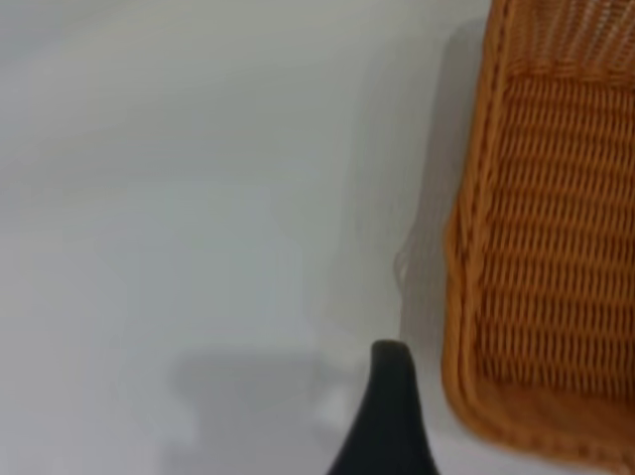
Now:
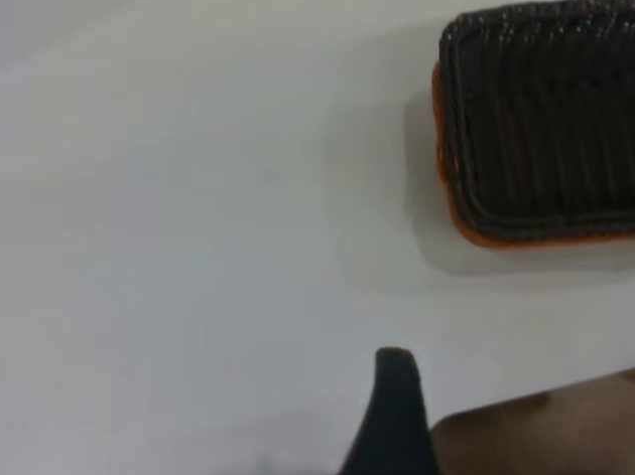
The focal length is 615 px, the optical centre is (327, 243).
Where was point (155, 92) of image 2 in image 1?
[77, 215]
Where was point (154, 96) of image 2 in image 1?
[75, 222]
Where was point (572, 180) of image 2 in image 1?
out of view
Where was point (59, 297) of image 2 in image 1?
out of view
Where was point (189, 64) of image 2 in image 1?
[129, 170]
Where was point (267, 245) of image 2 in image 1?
[250, 462]
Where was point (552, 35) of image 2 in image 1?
out of view
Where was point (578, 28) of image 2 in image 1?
out of view
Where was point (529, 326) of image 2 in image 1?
out of view
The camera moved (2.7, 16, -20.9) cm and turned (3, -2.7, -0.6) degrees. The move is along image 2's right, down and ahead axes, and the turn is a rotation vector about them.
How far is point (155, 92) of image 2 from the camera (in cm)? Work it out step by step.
In image 1: (77, 215)
Lens distortion: small
Corrected for the turn = (77, 215) rotated by (-3, 2.7, 0.6) degrees = (111, 245)
Parallax in y = 245 - 92 = 153 px
Pixels from centre = 245 - 243 = 2 px
Depth = (focal length * move down - pixels from centre * move ahead) / parallax = (615 * 16 - 2 * (-20.9)) / 153 = (9840 - (-41.8)) / 153 = 9881.8 / 153 = 64.6 cm
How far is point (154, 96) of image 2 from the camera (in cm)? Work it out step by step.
In image 1: (75, 222)
Lens distortion: small
Corrected for the turn = (75, 222) rotated by (-3, 2.7, 0.6) degrees = (108, 252)
Parallax in y = 252 - 96 = 156 px
Pixels from centre = 252 - 243 = 9 px
Depth = (focal length * move down - pixels from centre * move ahead) / parallax = (615 * 16 - 9 * (-20.9)) / 156 = (9840 - (-188.1)) / 156 = 10028.1 / 156 = 64.3 cm
